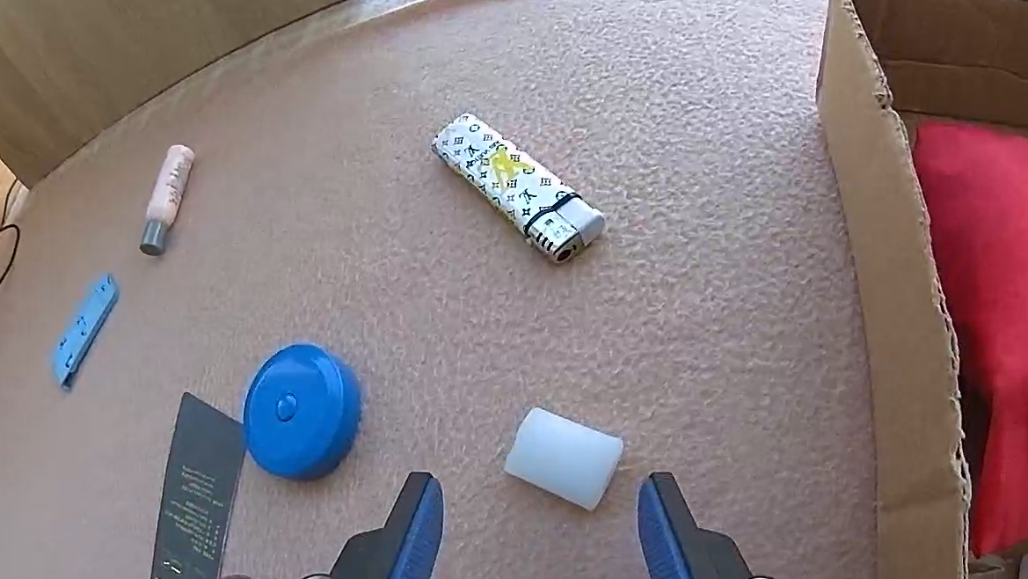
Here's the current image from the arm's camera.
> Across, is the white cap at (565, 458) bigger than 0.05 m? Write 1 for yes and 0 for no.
0
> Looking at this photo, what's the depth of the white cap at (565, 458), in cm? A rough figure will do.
16 cm.
